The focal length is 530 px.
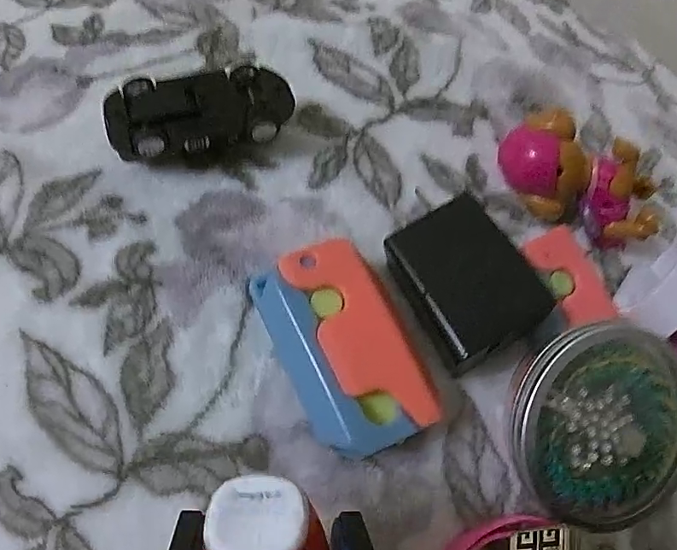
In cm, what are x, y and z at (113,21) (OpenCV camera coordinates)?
(-11.4, -14.6, 24.7)

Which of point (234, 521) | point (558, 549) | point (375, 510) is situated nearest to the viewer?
point (234, 521)

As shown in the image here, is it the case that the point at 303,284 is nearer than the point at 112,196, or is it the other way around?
the point at 303,284

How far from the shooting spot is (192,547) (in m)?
0.092

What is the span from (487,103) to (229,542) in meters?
0.244

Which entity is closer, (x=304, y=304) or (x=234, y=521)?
(x=234, y=521)

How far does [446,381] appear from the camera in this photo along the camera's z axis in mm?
185

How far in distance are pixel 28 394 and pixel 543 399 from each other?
17.0cm

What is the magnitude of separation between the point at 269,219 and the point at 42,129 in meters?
0.115

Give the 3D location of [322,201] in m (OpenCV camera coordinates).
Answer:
(-0.006, -0.030, 0.210)

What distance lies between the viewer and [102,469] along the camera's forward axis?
14.8 centimetres

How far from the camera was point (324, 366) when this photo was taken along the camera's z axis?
0.159m

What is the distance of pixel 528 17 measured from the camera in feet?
1.043

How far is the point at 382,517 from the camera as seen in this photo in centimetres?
15.9

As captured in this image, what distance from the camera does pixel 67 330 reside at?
16.7cm

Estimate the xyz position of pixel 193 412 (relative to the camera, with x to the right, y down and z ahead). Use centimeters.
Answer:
(-4.7, 4.4, 16.2)

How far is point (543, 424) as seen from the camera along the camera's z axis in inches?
6.00

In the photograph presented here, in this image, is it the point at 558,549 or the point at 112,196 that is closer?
the point at 558,549

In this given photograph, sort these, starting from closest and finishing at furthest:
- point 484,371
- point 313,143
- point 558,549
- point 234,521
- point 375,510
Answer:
1. point 234,521
2. point 558,549
3. point 375,510
4. point 484,371
5. point 313,143

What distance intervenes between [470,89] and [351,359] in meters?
0.176

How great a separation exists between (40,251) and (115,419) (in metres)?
0.075

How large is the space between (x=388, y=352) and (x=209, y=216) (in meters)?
0.087

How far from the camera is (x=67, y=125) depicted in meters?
0.208
